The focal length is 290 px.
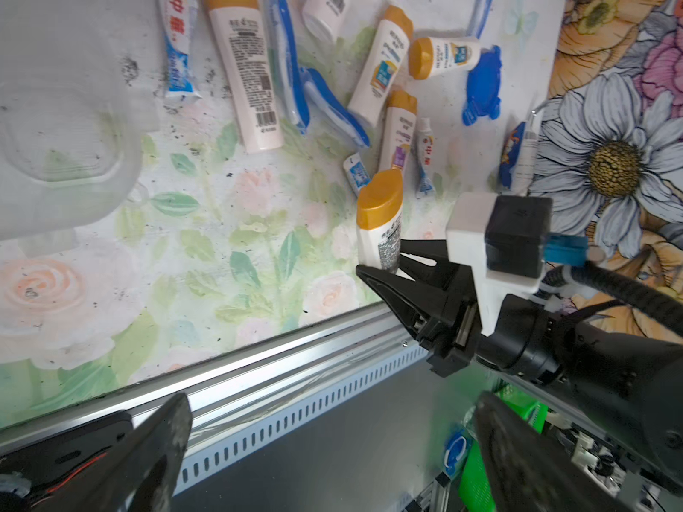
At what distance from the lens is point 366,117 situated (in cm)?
31.4

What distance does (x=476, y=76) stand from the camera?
0.437 metres

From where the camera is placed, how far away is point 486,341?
0.698 ft

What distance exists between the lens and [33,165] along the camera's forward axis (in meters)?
0.185

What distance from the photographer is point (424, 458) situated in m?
0.667

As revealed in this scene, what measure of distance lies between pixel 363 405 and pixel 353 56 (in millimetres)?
464

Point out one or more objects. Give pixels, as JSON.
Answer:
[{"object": "clear plastic cup", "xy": [47, 132]}]

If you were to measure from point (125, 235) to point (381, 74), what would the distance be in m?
0.287

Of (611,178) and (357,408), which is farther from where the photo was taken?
(611,178)

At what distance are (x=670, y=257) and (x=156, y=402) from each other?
83.8cm

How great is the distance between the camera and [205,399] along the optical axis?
302mm

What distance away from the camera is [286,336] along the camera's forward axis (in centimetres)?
35.7

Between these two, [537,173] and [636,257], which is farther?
[537,173]

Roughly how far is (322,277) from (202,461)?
22.9 centimetres

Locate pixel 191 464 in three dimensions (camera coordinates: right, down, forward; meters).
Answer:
(-0.161, 0.208, 0.308)

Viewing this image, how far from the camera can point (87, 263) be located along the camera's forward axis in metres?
0.216

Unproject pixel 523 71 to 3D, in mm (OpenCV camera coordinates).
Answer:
(338, -322, 532)

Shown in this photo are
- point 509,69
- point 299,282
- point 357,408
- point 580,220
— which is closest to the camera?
point 299,282
